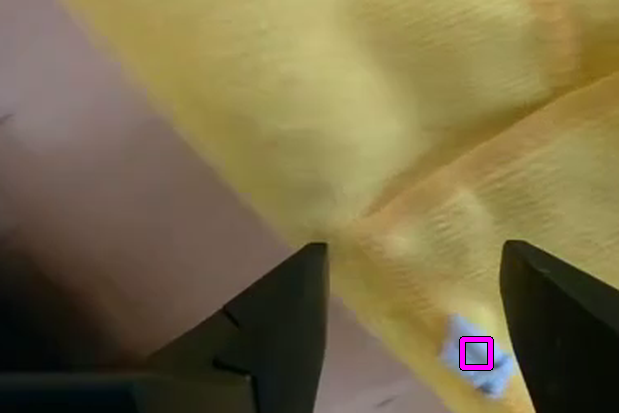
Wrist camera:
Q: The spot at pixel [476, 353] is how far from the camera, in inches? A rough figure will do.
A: 5 inches
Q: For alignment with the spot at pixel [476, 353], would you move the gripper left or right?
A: right
